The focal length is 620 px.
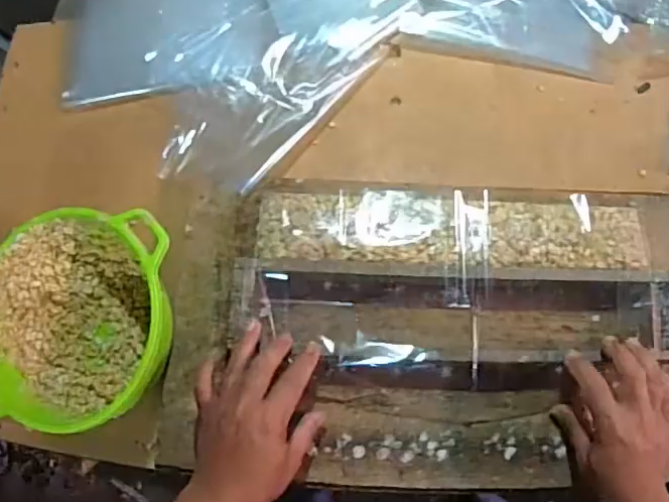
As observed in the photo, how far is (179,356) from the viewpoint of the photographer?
1.938ft

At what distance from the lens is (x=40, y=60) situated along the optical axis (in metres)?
0.71

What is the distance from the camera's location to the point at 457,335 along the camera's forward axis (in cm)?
56.6

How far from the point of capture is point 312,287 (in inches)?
23.29

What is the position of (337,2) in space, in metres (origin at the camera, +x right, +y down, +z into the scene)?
(0.003, -0.292, 0.692)

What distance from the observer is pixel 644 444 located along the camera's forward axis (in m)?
0.46

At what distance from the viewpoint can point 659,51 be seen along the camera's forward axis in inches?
25.71

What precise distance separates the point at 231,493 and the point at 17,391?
25.7 centimetres

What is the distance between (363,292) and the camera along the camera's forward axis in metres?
0.59

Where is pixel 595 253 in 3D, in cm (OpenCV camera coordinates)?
(24.4, 0.5, 54.7)

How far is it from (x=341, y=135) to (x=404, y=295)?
0.19 metres

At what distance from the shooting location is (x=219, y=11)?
0.70 m

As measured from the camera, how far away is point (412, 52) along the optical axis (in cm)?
67.9

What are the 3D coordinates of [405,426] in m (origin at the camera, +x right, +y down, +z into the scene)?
(0.065, 0.163, 0.560)
